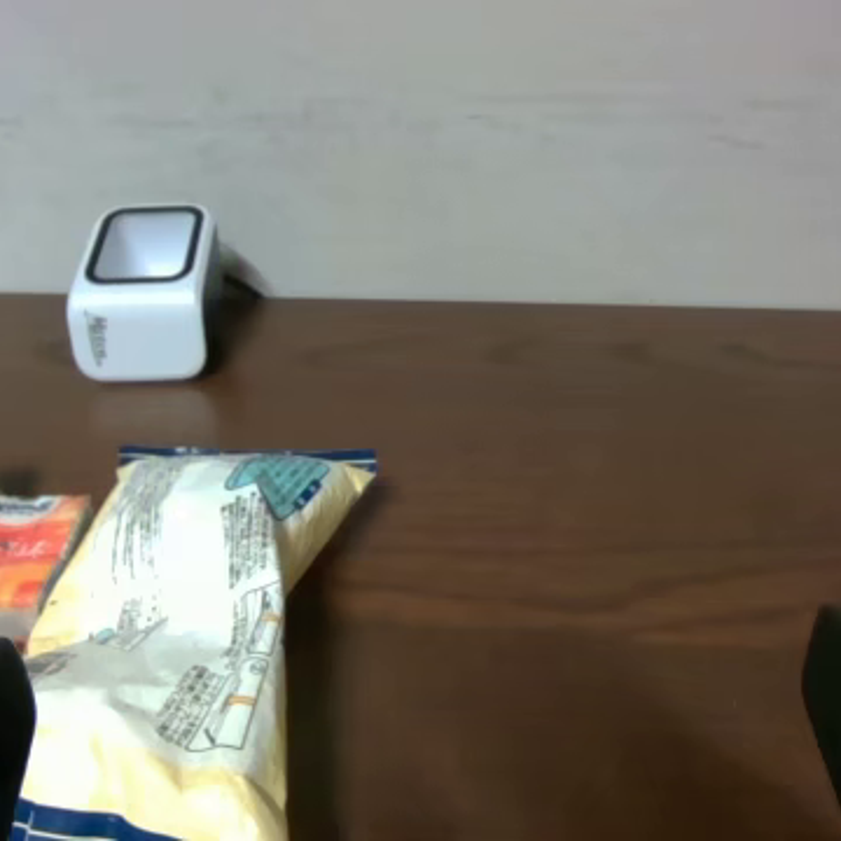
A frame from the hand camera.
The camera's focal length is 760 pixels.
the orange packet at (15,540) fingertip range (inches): 11.4
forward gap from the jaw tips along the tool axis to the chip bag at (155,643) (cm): 13.5
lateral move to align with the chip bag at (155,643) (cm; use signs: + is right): -8.6
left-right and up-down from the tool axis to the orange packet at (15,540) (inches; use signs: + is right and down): [-6.7, 4.5]
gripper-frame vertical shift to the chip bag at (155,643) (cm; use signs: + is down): 11.0
